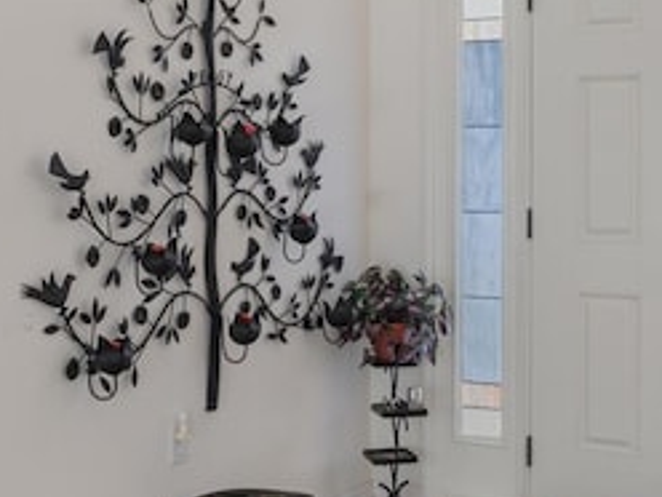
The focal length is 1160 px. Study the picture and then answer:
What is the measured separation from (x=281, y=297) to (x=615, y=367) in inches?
47.0

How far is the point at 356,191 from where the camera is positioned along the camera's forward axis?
14.4 feet

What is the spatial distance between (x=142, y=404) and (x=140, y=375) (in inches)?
3.4

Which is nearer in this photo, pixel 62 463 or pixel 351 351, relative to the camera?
pixel 62 463

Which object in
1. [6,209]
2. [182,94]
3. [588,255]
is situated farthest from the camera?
[588,255]

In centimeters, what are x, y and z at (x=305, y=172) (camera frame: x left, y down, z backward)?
(9, -26, -402)

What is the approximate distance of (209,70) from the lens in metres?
3.49

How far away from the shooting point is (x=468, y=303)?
4.33 meters

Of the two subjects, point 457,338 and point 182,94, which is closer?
point 182,94

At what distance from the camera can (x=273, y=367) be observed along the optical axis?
3889 mm

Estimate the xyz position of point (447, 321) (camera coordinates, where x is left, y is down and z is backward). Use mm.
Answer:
(-427, 267, -4242)

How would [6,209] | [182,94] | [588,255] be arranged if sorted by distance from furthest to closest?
[588,255] > [182,94] > [6,209]

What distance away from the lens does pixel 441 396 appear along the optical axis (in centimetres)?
439

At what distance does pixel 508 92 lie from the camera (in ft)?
13.8

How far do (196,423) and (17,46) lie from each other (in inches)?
49.6

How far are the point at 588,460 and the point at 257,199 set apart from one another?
1.50 meters

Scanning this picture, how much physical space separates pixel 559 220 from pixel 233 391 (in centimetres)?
132

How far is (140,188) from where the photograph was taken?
327 centimetres

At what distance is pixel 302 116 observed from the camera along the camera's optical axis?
4.01m

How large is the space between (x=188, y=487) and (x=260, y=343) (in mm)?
553

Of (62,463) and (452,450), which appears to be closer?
(62,463)

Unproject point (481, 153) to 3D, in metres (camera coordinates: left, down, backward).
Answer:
(-0.56, -0.35, -4.29)

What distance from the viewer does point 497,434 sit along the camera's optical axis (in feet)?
14.1
